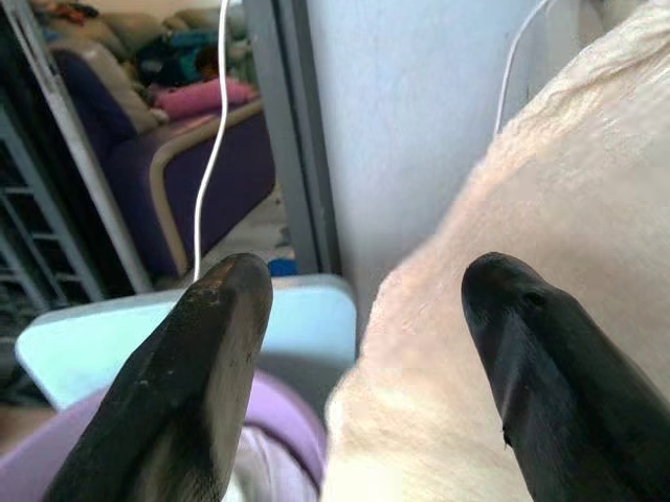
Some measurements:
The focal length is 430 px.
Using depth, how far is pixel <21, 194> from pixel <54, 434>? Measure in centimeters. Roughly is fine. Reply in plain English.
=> Pixel <54, 434> lies at a distance from pixel <21, 194> of about 85 cm.
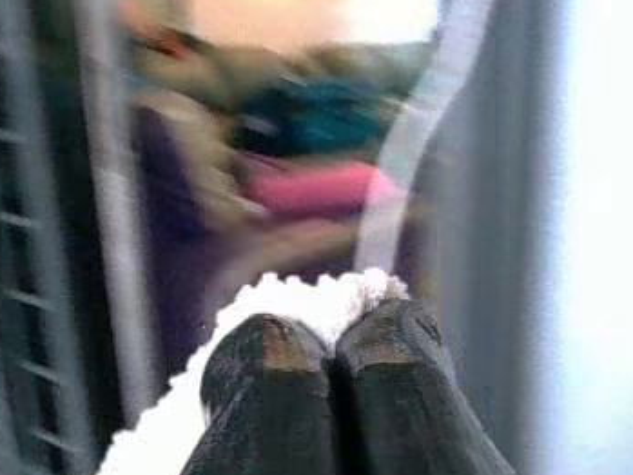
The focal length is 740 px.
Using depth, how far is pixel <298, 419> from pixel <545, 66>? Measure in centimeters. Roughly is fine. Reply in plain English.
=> Pixel <545, 66> lies at a distance from pixel <298, 419> of about 59 cm.
